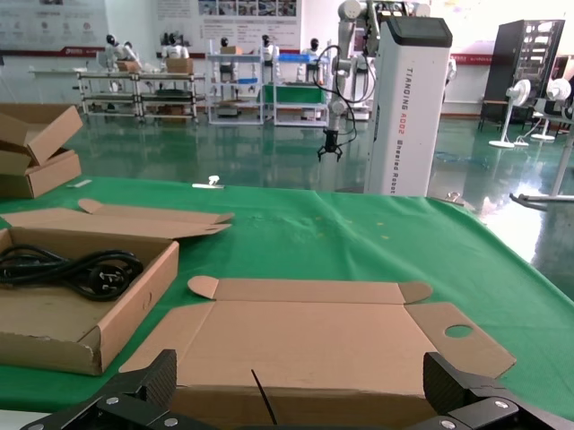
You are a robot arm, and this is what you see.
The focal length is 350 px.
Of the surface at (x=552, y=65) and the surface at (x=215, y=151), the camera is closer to the surface at (x=215, y=151).
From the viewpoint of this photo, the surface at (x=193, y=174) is 2.82 m away.
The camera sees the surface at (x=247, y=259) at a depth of 0.52 m.
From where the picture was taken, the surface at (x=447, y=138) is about 4.28 m away.
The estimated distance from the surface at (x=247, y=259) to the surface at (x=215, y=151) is 3.06 m.
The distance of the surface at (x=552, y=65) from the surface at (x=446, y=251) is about 4.76 m.
